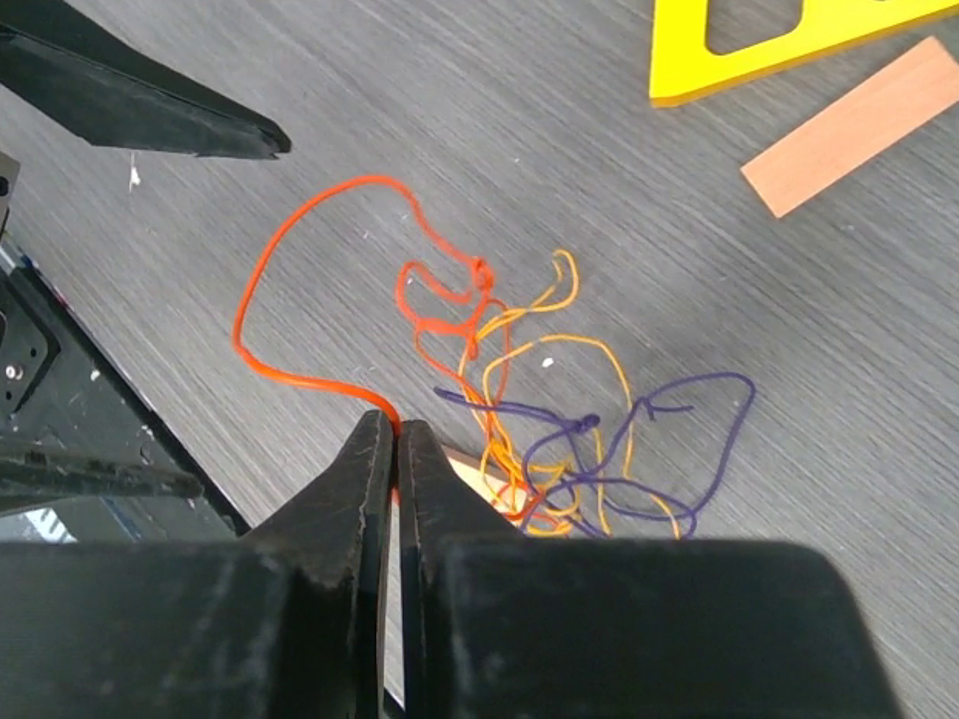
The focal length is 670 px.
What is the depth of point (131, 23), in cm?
40.5
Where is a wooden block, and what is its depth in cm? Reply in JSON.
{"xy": [924, 82], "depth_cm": 24.0}
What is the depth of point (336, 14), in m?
0.348
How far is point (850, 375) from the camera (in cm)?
26.6
